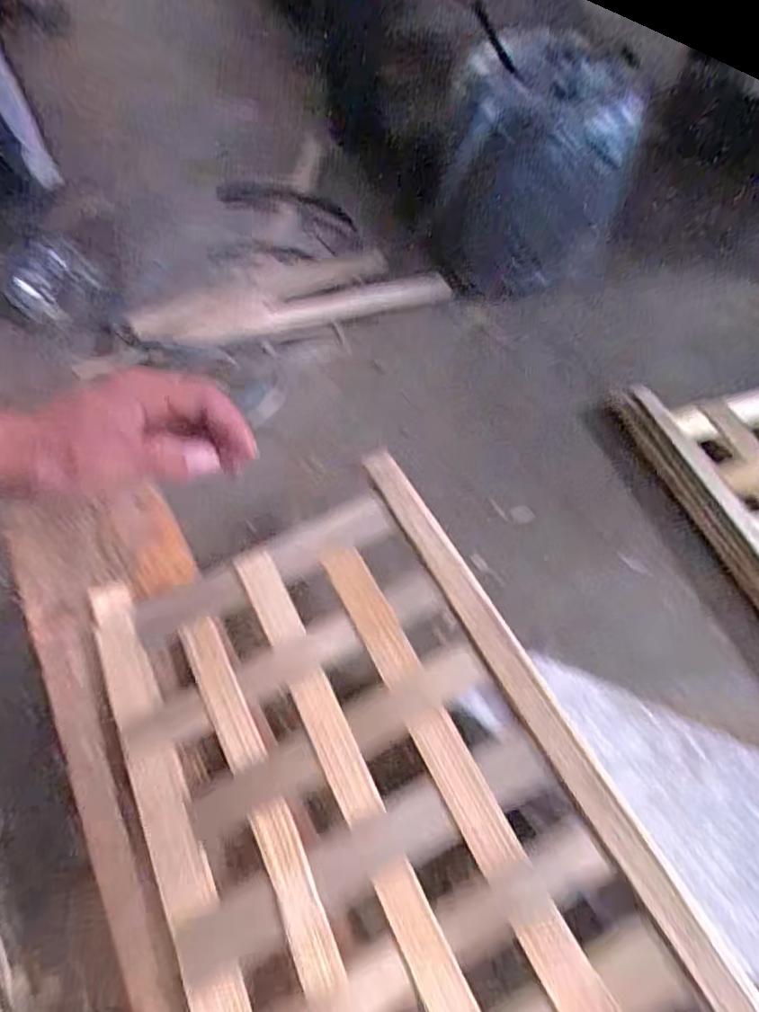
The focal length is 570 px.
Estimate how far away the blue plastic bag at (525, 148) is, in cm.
58.1
